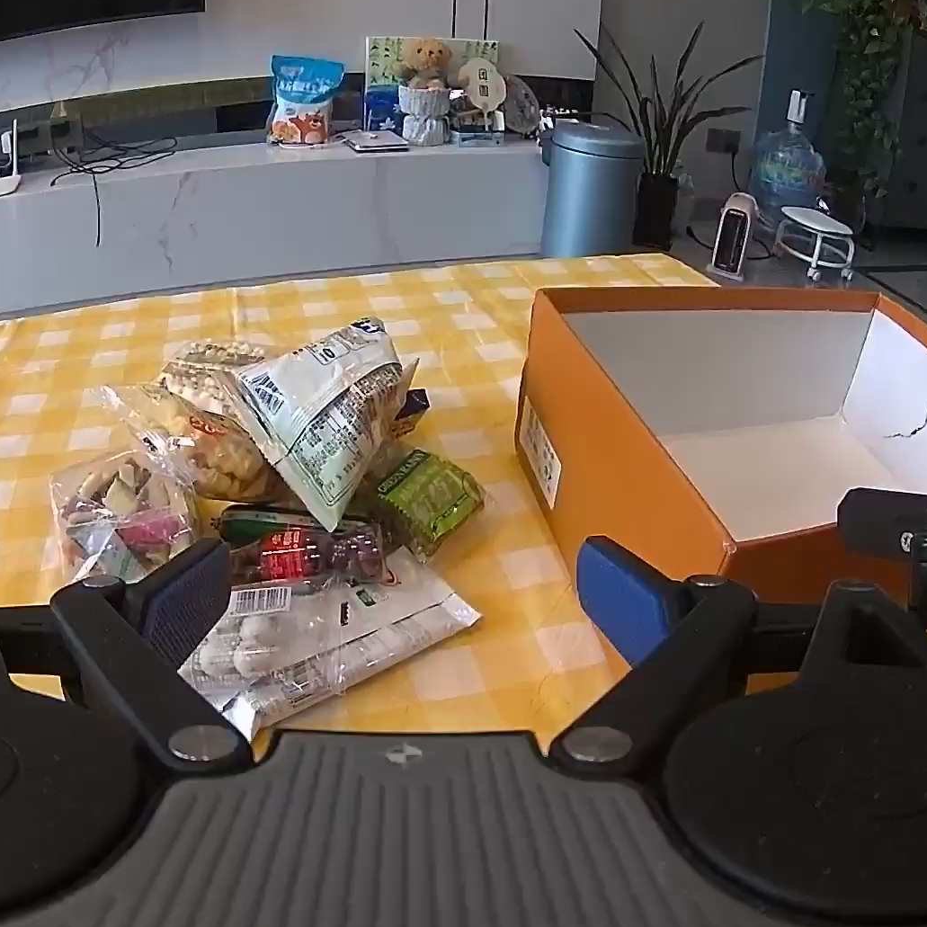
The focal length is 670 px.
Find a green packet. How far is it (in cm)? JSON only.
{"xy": [432, 499], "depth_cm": 35.0}
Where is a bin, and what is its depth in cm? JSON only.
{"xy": [588, 187], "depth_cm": 163.5}
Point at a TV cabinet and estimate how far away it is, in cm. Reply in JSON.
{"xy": [182, 209], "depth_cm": 155.5}
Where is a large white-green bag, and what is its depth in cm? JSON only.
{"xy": [322, 409], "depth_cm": 32.0}
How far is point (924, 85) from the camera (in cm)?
192.5
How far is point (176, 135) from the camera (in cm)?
170.5
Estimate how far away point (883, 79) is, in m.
1.95
